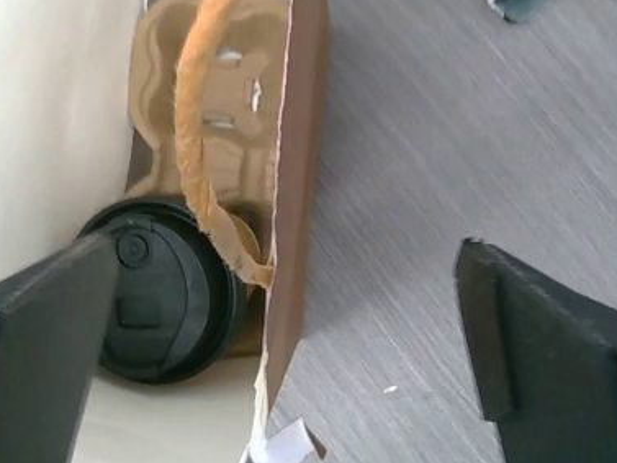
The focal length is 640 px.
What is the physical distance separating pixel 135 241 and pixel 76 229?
0.058 metres

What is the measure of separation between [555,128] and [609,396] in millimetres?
362

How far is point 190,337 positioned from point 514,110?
25.7 cm

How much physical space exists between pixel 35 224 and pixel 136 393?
0.087 m

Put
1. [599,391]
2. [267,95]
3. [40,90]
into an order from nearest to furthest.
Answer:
[599,391]
[40,90]
[267,95]

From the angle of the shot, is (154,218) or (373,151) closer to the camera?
(154,218)

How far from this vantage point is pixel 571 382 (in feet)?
0.304

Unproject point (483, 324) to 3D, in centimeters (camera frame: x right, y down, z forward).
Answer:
(3.6, 1.9, 13.4)

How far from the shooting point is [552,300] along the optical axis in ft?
0.345

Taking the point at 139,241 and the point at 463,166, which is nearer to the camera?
the point at 139,241

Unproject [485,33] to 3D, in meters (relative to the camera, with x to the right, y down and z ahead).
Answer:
(0.116, -0.130, 0.412)

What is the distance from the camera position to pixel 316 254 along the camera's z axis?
421 millimetres

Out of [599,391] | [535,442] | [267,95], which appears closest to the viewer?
[599,391]

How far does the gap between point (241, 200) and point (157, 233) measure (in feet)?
0.365

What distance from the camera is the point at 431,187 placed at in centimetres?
41.6

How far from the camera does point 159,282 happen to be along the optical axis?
28.5 cm

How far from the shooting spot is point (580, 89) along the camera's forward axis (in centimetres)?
41.0

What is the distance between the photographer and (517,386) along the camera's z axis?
4.48 inches

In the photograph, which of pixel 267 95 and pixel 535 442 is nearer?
pixel 535 442

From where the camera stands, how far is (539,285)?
11.3cm

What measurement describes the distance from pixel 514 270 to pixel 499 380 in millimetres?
21

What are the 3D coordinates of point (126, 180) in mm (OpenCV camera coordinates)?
(-109, -31, 383)

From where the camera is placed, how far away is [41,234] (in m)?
0.290
